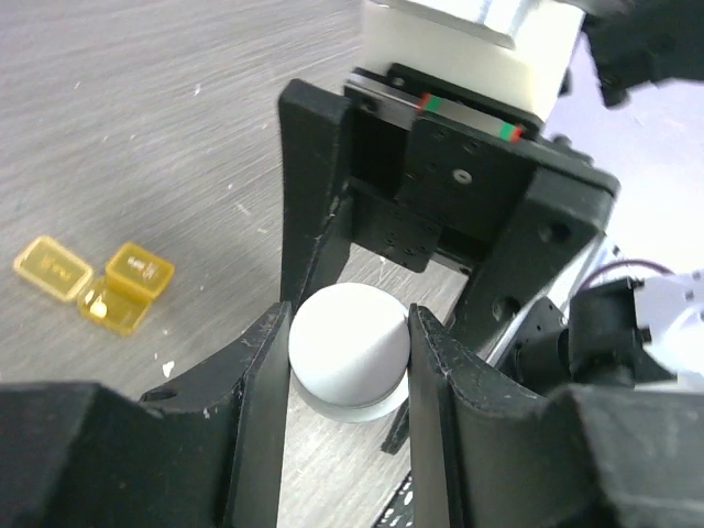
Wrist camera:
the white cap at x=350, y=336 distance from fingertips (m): 0.016
